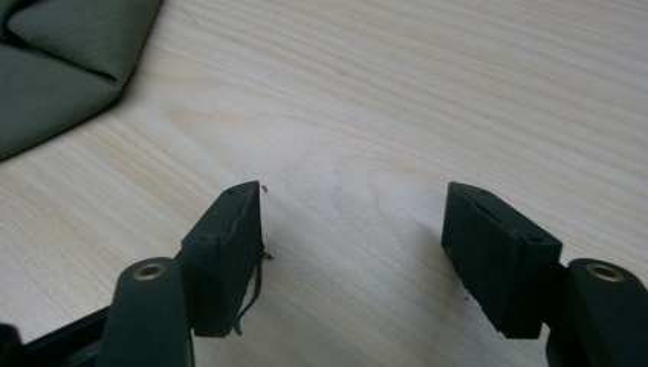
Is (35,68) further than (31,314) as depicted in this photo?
Yes

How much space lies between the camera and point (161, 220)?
0.383ft

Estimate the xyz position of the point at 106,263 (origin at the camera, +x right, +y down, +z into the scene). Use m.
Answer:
(-0.072, 0.027, 0.109)

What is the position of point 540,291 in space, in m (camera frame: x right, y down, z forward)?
(0.042, 0.021, 0.064)

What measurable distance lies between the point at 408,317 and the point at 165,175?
0.327 feet

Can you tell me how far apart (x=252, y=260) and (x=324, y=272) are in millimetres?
31

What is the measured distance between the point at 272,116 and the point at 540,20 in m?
0.150

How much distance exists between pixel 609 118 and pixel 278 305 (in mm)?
154

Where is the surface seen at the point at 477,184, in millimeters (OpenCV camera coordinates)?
(58, 0, 124)

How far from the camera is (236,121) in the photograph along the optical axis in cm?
14.0

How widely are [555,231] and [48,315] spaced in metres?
0.167

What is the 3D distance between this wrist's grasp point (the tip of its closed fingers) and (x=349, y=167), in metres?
0.020

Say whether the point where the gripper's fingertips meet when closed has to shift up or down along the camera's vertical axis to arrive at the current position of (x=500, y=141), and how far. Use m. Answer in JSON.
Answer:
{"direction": "up", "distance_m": 0.023}

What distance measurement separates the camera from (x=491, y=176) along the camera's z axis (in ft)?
0.411

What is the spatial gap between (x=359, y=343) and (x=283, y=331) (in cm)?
2.3

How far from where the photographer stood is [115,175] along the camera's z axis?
4.97 inches

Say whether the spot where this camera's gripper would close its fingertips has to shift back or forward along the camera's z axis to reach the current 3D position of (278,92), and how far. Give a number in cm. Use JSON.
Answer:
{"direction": "forward", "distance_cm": 3.6}

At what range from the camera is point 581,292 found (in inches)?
2.17

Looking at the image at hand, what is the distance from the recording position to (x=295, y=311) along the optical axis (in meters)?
0.102

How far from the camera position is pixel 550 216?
117 mm

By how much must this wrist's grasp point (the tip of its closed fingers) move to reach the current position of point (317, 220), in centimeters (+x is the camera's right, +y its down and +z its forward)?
(-1.1, 0.7, 0.4)

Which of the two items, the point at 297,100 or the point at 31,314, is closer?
the point at 31,314

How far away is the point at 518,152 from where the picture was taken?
0.429 ft

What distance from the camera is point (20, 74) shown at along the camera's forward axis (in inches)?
5.45
